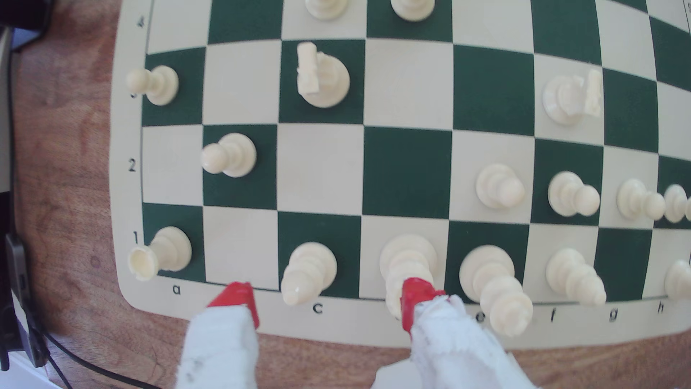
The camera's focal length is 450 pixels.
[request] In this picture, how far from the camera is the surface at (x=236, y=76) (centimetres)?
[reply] 18.1 cm
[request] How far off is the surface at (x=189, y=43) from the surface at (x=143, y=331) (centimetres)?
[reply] 15.3 cm
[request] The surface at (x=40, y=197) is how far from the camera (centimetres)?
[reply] 20.3 cm
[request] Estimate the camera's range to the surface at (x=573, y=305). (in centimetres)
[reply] 18.4 cm
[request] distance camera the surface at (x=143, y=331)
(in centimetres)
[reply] 20.7 cm
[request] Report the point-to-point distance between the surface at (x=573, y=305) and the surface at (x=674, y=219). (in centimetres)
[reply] 7.1 cm
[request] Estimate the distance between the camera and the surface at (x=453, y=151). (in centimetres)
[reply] 17.9 cm
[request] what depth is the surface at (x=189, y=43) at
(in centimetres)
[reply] 18.0 cm
